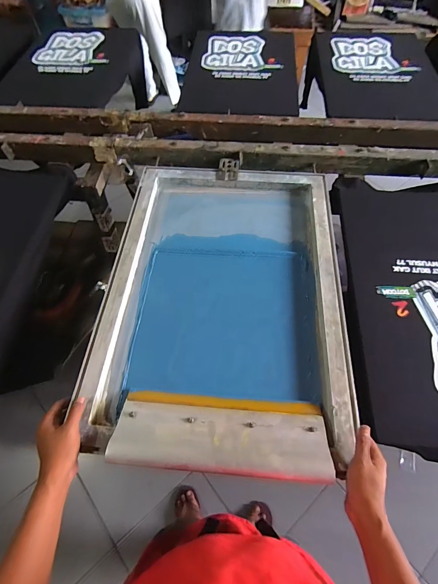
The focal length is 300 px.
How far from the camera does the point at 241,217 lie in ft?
2.449

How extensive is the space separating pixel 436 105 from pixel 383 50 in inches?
13.95

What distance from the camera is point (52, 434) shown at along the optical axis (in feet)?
1.499

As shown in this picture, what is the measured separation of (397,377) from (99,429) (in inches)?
20.62

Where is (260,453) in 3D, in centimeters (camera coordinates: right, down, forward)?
(6.2, 24.0, 44.8)

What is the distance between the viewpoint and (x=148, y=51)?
2.208m

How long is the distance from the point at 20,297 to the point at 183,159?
0.535 m

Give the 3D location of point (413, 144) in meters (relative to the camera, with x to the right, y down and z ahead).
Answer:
(0.556, -0.421, 0.866)

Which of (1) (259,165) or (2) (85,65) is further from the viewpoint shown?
(2) (85,65)

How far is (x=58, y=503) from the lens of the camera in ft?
1.384

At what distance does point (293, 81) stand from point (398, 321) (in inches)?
37.16

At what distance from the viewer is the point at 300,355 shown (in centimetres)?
56.5

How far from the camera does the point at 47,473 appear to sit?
16.81 inches

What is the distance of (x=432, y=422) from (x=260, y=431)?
0.308 m

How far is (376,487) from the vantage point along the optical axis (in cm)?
42.1

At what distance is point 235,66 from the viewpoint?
1103 mm

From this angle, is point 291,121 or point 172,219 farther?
point 291,121

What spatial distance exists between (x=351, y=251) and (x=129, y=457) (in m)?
0.603

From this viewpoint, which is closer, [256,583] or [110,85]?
[256,583]

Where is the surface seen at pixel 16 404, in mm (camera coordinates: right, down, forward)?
(-988, 546, 1473)

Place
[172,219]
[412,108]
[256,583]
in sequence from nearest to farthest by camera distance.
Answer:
[256,583], [172,219], [412,108]

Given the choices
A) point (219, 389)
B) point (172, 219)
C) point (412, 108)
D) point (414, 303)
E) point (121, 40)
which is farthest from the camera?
point (121, 40)

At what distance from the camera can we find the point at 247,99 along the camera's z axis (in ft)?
3.570
